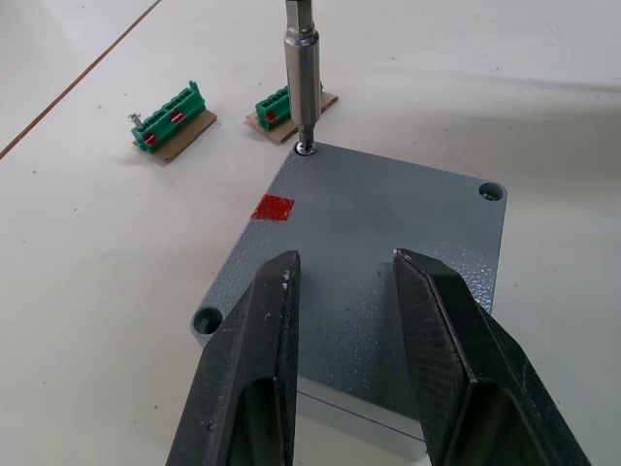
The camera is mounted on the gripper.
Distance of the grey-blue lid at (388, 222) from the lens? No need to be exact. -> Approximately 0.11 m.
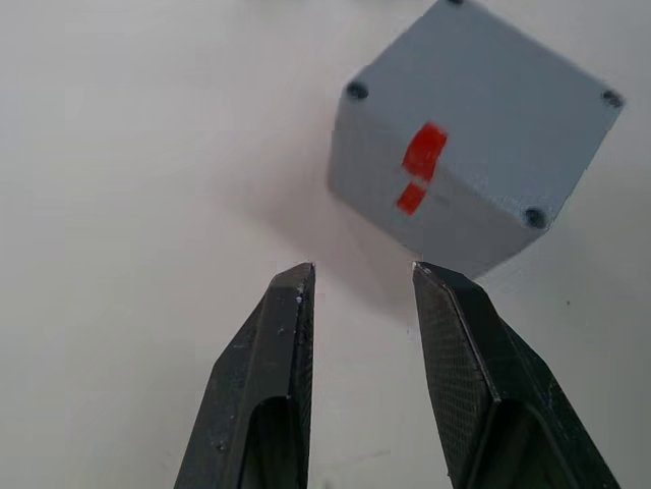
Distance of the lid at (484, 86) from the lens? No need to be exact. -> Approximately 0.14 m.
